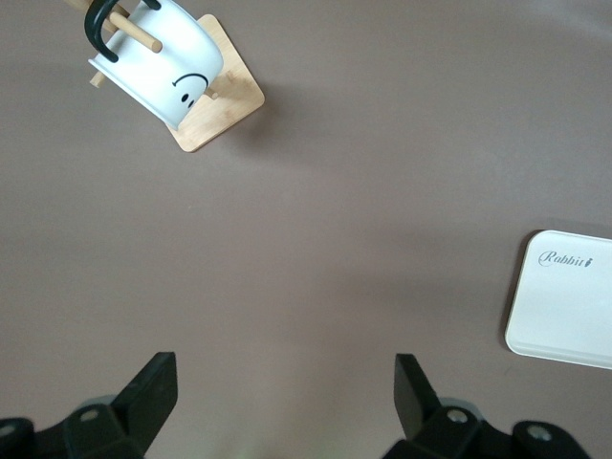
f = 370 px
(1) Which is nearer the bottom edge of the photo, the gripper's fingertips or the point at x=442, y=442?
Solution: The point at x=442, y=442
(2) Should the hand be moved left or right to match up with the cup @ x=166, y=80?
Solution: Left
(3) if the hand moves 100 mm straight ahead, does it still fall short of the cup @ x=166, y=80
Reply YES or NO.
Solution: YES
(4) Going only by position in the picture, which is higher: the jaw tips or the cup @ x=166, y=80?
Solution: The cup @ x=166, y=80
